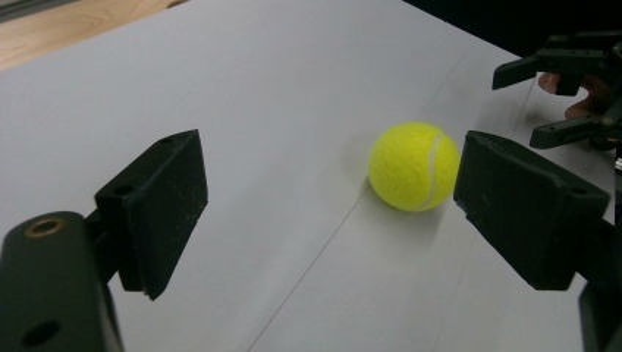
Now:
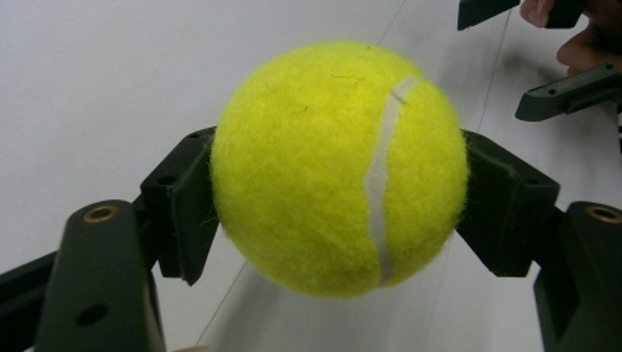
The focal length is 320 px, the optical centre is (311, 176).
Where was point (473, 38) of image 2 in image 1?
[503, 99]
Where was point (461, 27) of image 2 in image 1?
[494, 87]
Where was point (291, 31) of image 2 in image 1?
[375, 82]
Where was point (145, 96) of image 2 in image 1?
[290, 111]
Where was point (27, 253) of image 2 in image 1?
[235, 185]
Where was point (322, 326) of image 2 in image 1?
[397, 253]
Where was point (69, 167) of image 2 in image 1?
[252, 145]
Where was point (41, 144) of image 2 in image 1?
[236, 130]
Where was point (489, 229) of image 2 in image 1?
on the gripper
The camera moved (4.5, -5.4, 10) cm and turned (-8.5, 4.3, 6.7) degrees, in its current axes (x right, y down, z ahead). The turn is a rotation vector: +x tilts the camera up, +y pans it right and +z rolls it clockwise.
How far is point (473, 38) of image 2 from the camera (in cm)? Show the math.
Same point in image 1: (503, 99)
Lens distortion: small
With the camera's turn undone = (503, 99) rotated by (8.5, -4.3, -6.7) degrees = (468, 30)
Disparity in y = 30 − 38 = -8 px, too small to triangulate
Estimated depth ≈ 28.1 cm
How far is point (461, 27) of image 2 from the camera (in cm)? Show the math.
Same point in image 1: (494, 87)
Lens distortion: small
With the camera's turn undone = (494, 87) rotated by (8.5, -4.3, -6.7) degrees = (458, 18)
Disparity in y = 18 − 27 = -9 px, too small to triangulate
Estimated depth ≈ 22.2 cm
